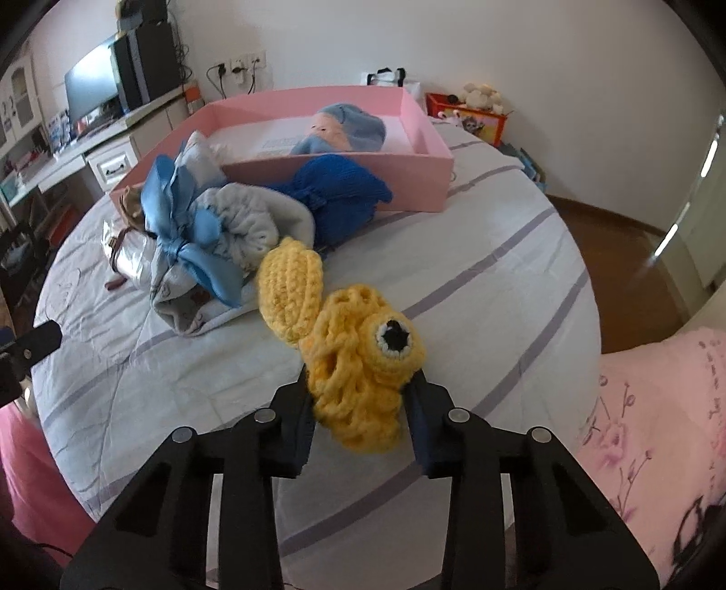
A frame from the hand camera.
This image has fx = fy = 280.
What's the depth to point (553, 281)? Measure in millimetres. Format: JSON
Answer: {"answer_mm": 155}
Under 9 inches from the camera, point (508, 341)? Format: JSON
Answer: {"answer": true}
